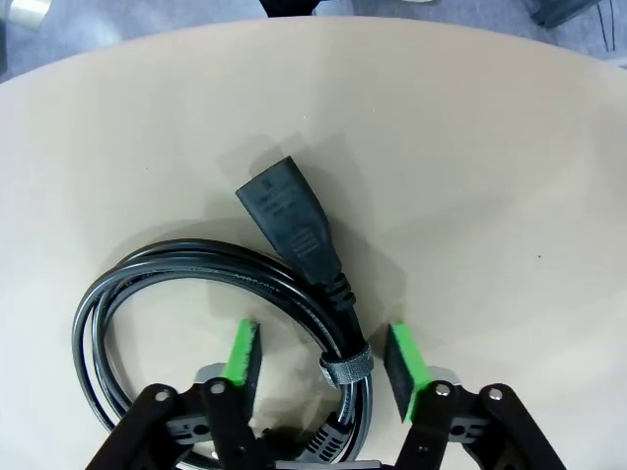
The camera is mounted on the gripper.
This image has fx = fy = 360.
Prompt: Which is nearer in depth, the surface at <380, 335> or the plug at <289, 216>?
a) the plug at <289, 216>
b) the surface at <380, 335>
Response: a

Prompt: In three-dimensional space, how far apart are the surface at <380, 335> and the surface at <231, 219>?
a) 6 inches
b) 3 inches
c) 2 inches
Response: b

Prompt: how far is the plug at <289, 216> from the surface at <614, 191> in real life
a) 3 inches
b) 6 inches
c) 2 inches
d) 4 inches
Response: b

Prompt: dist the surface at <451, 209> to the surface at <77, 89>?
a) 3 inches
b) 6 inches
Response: b

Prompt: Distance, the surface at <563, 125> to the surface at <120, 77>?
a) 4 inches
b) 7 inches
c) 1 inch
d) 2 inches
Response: b

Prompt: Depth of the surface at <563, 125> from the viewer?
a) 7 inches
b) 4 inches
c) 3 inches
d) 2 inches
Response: b

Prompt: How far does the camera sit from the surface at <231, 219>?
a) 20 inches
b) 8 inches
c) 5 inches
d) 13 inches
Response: c

